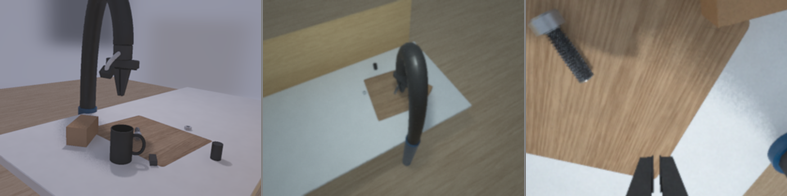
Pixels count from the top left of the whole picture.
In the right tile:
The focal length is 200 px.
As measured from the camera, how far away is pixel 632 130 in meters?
0.289

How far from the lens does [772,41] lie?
0.224 m

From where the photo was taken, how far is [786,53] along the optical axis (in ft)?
0.762

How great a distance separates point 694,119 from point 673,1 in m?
0.157

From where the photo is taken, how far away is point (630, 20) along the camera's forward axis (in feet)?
0.686

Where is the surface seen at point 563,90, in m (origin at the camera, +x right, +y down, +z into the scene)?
(-0.117, -0.009, 0.251)

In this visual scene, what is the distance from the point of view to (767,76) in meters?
0.248

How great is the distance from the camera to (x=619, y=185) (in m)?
0.357

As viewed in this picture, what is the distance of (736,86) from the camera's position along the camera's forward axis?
0.254 m

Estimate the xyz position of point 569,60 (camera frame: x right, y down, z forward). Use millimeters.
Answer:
(-90, -39, 208)

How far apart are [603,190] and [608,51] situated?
264 mm

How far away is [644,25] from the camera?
0.695 ft

